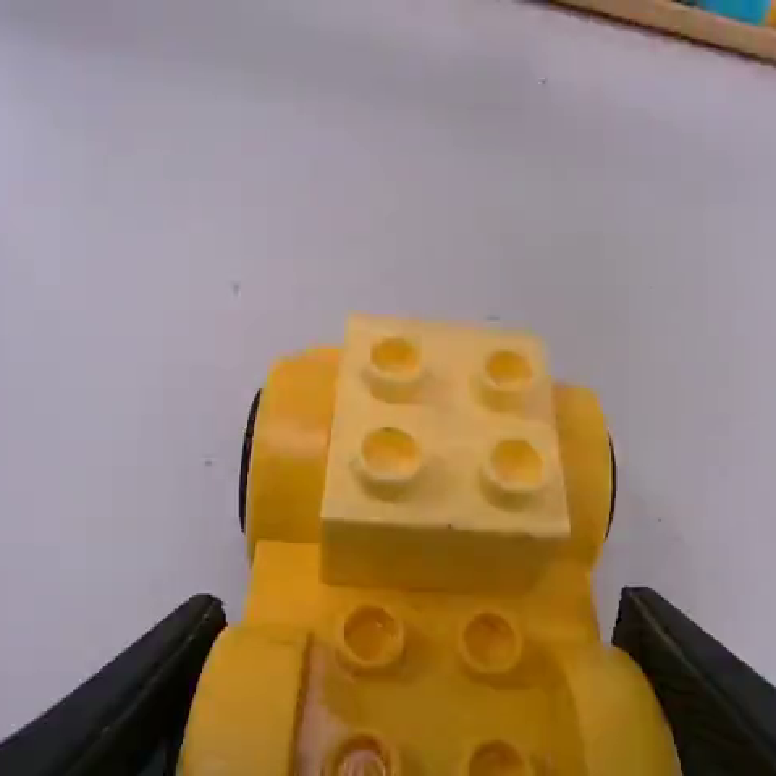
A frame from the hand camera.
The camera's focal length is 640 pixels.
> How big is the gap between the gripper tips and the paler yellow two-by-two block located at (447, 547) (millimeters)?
Estimated at 18 millimeters.
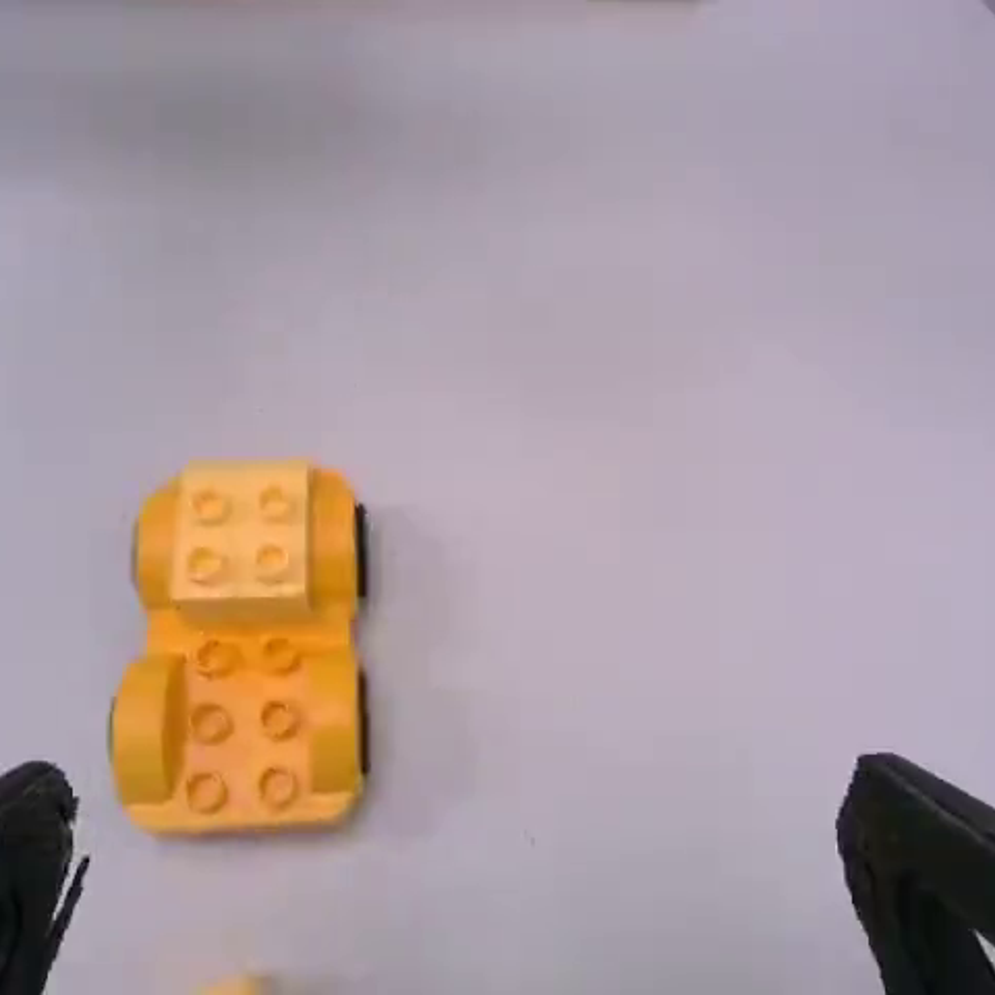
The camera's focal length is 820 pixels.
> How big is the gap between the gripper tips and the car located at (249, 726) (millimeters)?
Estimated at 112 millimeters.
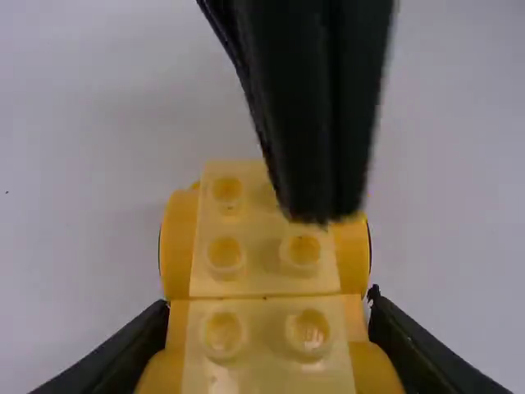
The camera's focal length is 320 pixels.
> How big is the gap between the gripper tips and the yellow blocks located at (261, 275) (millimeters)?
Estimated at 37 millimeters.
